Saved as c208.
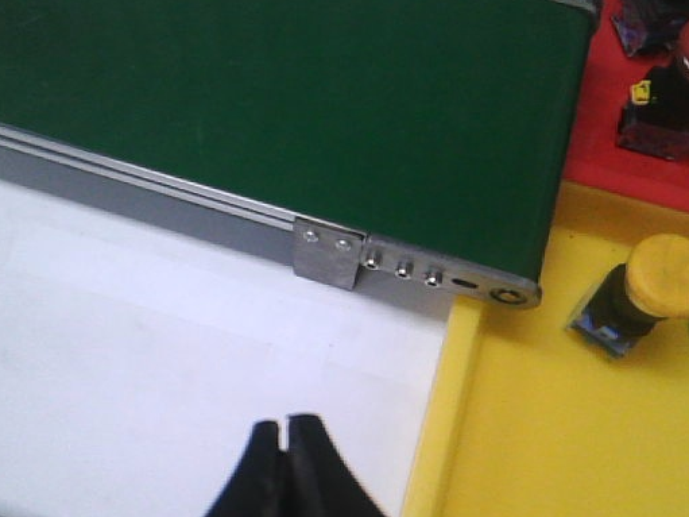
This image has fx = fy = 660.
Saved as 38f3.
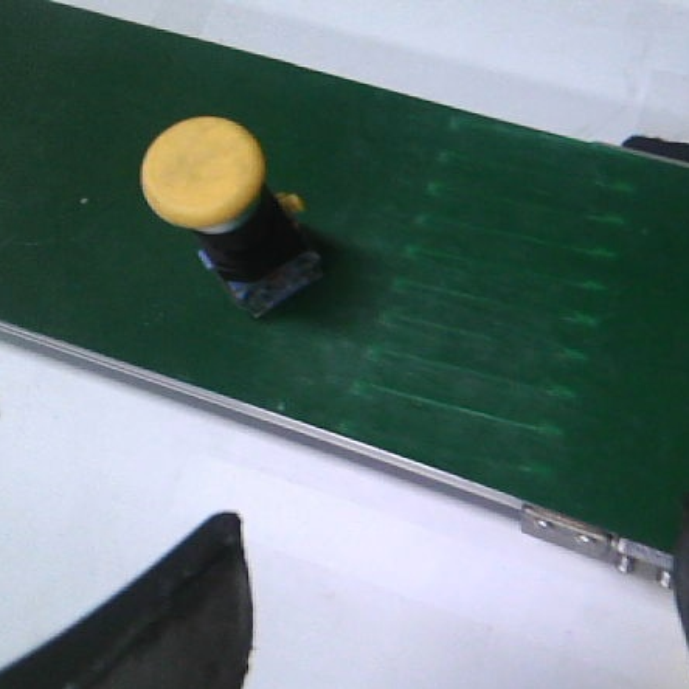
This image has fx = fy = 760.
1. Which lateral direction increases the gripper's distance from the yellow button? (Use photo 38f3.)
right
